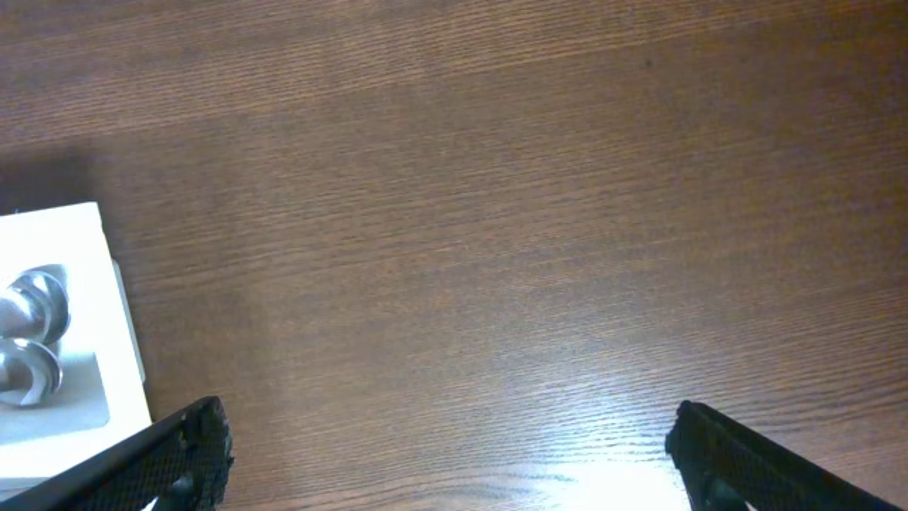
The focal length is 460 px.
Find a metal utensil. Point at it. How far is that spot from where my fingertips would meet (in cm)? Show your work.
Where the fingertips would meet: pixel (448, 422), depth ≈ 9.5 cm
Metal utensil: pixel (30, 364), depth ≈ 24.8 cm
Ahead = object depth - fingertip depth = 24.8 - 9.5 = 15.3 cm
Right of the fingertips ≈ -22.8 cm
Down from the fingertips ≈ 2.5 cm
Straight-line distance = sqrt(ahead^2 + right^2 + down^2) = sqrt(15.3^2 + (-22.8)^2 + 2.5^2) = 27.6 cm
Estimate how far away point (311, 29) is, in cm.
28.3
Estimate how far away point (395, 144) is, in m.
0.289
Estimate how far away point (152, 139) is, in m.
0.282
